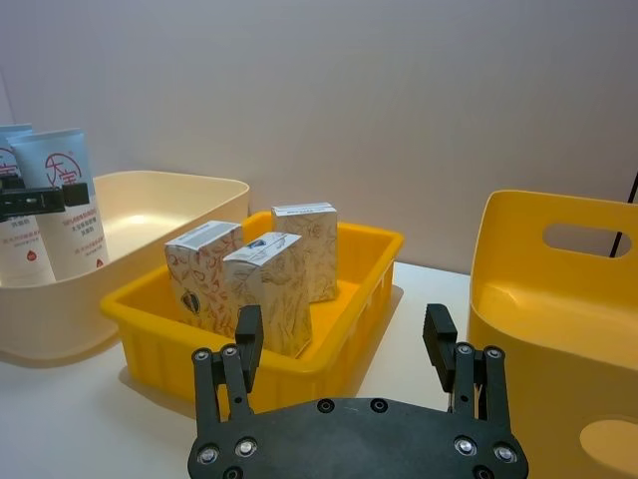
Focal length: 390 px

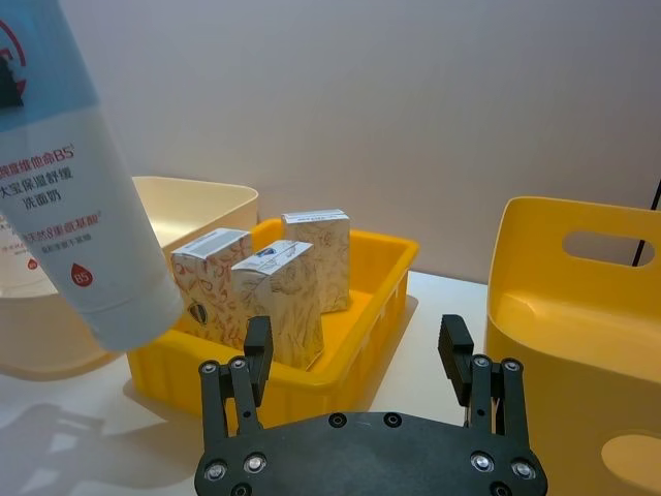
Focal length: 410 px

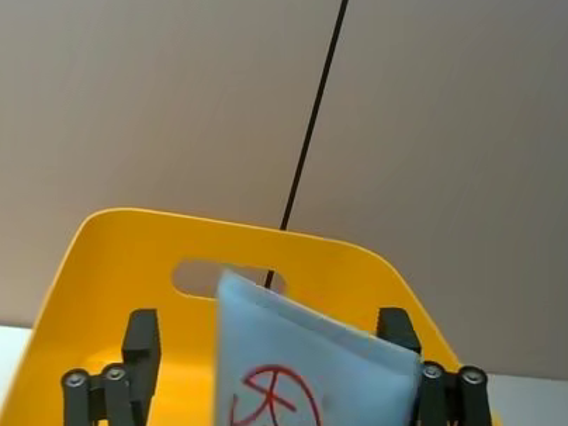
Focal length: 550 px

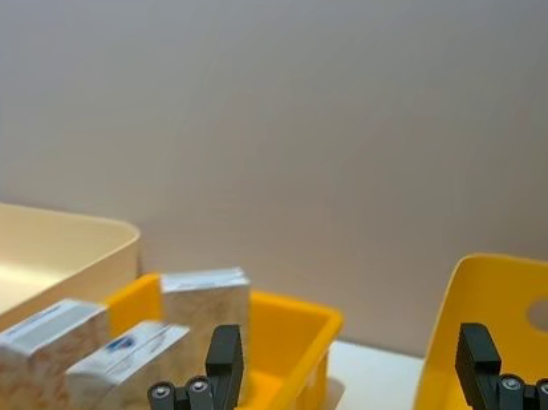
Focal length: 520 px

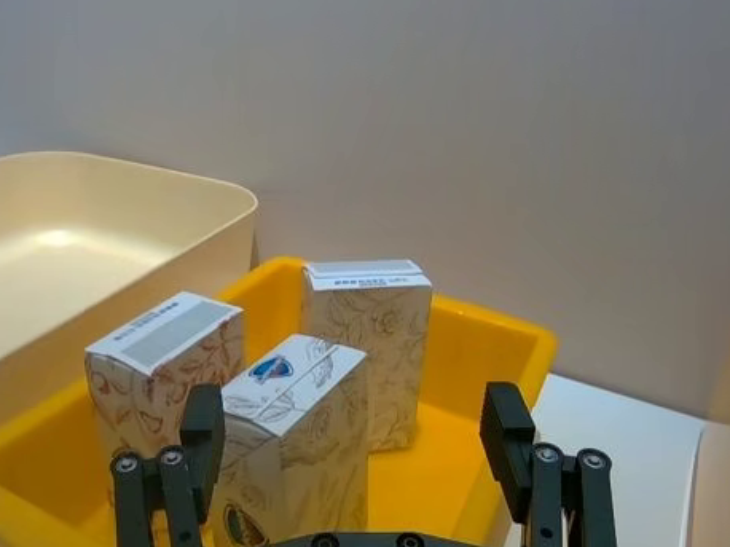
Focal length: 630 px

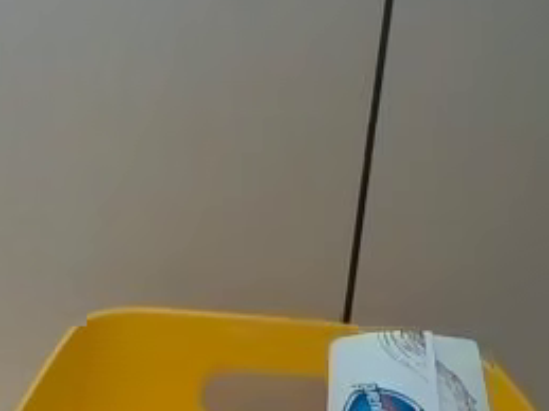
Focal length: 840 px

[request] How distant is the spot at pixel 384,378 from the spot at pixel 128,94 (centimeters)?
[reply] 28.5
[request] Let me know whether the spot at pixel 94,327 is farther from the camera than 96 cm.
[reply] nope
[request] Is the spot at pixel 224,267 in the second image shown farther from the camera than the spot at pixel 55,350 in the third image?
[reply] yep
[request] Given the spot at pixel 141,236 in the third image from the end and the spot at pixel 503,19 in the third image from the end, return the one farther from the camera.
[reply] spot at pixel 141,236 in the third image from the end
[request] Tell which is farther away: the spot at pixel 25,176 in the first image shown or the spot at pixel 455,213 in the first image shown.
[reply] spot at pixel 455,213 in the first image shown
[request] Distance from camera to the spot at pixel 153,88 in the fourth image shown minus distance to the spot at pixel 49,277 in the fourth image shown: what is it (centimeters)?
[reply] -8.1
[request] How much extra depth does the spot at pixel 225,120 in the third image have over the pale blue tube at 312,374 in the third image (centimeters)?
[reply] 20.9
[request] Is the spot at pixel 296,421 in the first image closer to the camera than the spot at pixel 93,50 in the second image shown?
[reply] yep
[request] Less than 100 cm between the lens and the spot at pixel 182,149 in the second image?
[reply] yep
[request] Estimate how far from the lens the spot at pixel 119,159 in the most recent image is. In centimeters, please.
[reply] 42.5
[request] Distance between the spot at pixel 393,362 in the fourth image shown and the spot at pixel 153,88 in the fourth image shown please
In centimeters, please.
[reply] 34.7
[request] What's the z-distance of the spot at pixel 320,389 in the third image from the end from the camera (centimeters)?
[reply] 38.5
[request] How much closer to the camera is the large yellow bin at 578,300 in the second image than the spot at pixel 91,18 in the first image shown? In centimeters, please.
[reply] 15.4
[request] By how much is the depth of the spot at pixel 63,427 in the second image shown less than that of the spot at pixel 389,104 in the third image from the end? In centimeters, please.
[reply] 15.6
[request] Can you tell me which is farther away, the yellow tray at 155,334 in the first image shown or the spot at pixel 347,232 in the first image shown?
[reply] spot at pixel 347,232 in the first image shown
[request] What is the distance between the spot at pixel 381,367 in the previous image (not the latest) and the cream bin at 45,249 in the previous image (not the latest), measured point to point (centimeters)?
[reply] 37.0
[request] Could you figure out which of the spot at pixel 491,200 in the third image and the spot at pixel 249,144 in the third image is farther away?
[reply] spot at pixel 491,200 in the third image
